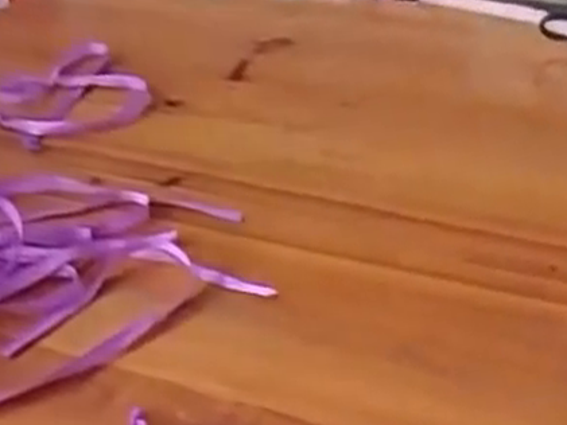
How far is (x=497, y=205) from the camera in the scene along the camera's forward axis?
624mm

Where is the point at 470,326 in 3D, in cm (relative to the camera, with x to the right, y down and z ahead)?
(9.7, 5.9, 54.1)

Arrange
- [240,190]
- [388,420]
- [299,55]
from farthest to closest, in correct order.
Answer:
[299,55] → [240,190] → [388,420]

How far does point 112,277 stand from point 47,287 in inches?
1.39

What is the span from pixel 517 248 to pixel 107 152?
0.300 metres

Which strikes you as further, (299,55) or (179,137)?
(299,55)

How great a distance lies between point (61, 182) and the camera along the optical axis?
66.5 cm

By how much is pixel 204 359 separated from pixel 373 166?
0.677ft

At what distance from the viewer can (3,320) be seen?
1.826ft

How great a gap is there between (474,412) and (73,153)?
37.1cm

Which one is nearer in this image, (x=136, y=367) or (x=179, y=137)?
(x=136, y=367)

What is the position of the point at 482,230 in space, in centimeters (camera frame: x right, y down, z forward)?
(11.6, 1.1, 60.8)

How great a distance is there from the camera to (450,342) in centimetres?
53.2

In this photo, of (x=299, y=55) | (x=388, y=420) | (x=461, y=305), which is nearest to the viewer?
(x=388, y=420)

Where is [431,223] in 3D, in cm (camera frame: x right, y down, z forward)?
(8.7, 0.7, 61.2)

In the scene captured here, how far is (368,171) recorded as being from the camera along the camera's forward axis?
66.4 cm

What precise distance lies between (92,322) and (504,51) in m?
0.476

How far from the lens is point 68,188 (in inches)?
26.20

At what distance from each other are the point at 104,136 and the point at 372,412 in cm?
34.1

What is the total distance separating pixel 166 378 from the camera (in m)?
0.510

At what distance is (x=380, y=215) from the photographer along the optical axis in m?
0.627

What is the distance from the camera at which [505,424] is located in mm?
477

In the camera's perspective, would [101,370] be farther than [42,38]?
No
